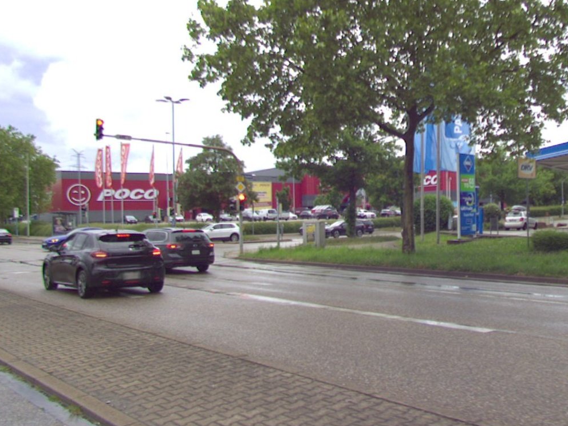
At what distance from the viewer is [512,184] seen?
177ft

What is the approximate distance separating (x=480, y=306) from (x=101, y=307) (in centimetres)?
733

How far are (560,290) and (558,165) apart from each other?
29134 mm

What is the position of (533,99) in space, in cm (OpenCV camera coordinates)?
(738, -329, 1600)

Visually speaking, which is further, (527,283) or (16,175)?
(16,175)

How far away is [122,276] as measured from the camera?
490 inches

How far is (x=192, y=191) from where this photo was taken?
5389cm

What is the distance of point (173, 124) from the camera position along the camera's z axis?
4299 centimetres

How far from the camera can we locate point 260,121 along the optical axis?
59.3ft

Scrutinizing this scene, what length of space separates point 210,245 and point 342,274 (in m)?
4.38

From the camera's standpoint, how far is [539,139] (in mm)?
18848

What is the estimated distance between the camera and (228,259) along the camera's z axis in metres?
28.4

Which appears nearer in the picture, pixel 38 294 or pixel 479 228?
pixel 38 294

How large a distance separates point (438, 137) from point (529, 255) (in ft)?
31.9

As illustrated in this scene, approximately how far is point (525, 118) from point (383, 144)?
2641cm

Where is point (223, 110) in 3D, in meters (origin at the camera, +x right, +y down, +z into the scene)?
(-1.88, -3.25, 19.24)

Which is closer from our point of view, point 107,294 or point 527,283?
point 107,294

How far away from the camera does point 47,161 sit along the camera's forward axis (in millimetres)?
85181

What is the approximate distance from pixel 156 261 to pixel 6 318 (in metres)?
3.27

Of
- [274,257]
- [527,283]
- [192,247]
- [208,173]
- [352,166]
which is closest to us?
[527,283]

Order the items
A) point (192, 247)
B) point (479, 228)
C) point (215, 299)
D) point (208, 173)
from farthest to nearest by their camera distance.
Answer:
1. point (208, 173)
2. point (479, 228)
3. point (192, 247)
4. point (215, 299)

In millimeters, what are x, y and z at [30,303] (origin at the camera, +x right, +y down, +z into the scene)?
(-4733, 1678, 11875)

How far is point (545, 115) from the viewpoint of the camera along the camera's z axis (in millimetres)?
20095
